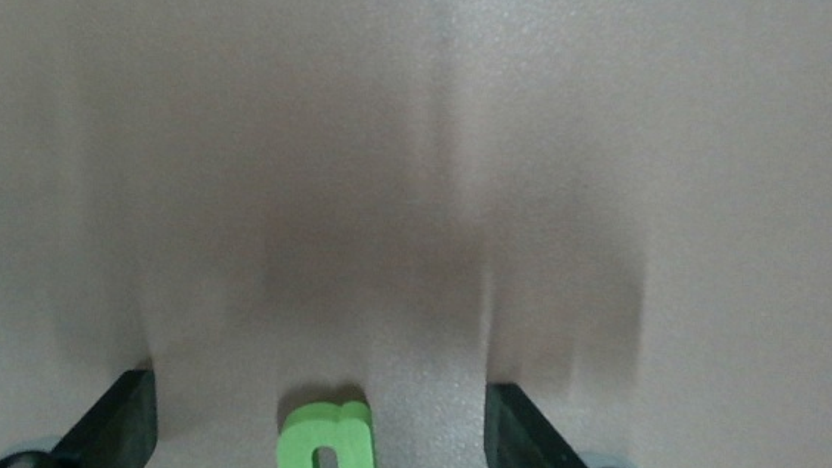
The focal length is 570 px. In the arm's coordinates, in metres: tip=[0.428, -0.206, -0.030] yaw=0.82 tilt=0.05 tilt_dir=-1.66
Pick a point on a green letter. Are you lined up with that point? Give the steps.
Green letter: pixel (356, 458)
Where the gripper would land: (328, 402)
Error right in the image ≈ 0.010 m
Error up in the image ≈ 0.001 m
Image right, in the arm's axes = (cos(yaw), sin(yaw)) = (cos(0.82), sin(0.82)) = (0.682, 0.731)
Image up, in the arm's axes = (-sin(yaw), cos(yaw)) = (-0.731, 0.682)
Move = error right × image right + error up × image up = 0.010 × (0.682, 0.731) + 0.001 × (-0.731, 0.682) = (0.006, 0.008) m
New position = tip + move = (0.428, -0.206) + (0.006, 0.008) = (0.434, -0.198) m
Distance to move = √(0.006² + 0.008²) = 0.010 m
Lined up (within 0.02 m)? 0.010 < 0.02, so yes
